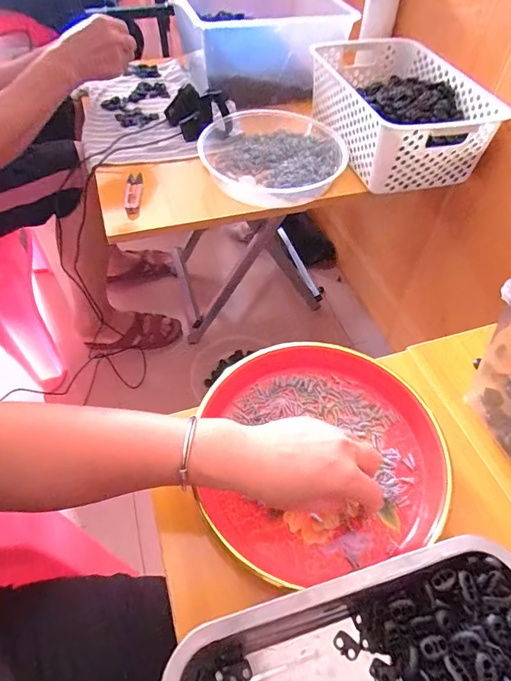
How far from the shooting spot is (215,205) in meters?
0.88

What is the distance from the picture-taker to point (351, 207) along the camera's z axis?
1.20 meters

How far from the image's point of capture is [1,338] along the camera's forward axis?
0.91 m

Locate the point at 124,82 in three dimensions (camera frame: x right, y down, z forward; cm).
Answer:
(-29.6, -58.4, 95.4)

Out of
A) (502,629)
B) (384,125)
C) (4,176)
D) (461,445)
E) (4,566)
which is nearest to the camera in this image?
(502,629)

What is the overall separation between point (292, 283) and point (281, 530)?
1078 millimetres

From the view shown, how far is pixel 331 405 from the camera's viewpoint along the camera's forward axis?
42.4cm

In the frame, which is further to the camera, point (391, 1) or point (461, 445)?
point (391, 1)

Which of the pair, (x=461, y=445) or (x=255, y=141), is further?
(x=255, y=141)

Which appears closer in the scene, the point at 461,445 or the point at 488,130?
the point at 461,445

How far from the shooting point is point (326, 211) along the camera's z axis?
1251 mm

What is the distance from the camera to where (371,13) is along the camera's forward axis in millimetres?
1016

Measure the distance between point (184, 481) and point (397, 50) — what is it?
1032mm

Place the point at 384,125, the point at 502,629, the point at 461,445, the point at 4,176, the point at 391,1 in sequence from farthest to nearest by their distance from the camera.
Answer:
the point at 391,1 > the point at 4,176 > the point at 384,125 > the point at 461,445 > the point at 502,629

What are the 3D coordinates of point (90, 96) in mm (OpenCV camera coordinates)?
(-361, -534, 921)

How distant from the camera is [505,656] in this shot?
0.28m

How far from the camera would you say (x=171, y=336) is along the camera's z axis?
1116mm

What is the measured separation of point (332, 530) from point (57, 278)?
1196 millimetres

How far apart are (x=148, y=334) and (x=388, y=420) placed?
800 mm

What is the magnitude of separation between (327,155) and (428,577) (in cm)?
67.0

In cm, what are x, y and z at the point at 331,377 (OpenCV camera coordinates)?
(8.0, 3.9, 44.4)

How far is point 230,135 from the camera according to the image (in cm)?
79.1

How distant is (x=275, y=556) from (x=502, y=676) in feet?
0.54
